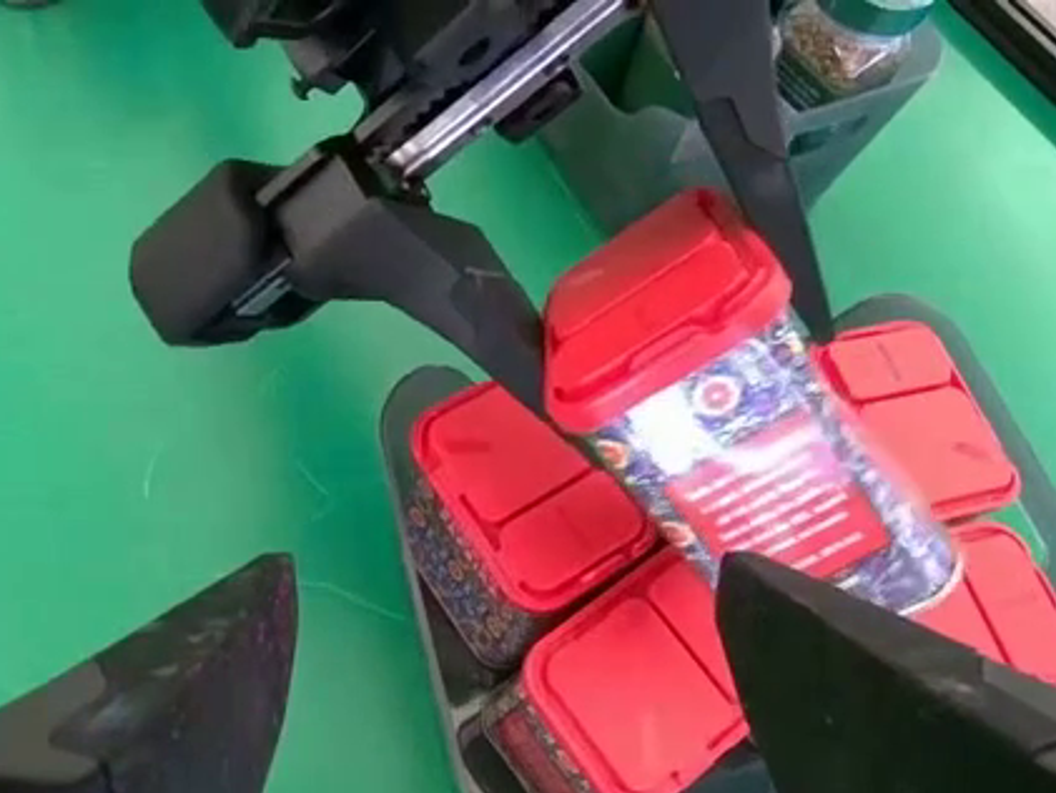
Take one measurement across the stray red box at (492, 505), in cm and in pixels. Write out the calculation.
True size ≈ 6.7 cm
Edge pixels: (419, 421), (576, 603)
Size in pixels = sqrt((576 - 419)^2 + (603 - 421)^2) = 240 px
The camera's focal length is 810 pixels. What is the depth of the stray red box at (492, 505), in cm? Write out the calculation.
Distance = focal length * true size / size in pixels = 810 * 6.7 / 240 = 22.6 cm
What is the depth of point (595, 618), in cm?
21.2
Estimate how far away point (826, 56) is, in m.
0.315
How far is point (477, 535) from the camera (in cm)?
21.8
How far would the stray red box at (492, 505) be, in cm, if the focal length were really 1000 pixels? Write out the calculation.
Distance = focal length * true size / size in pixels = 1000 * 6.7 / 240 = 27.9 cm
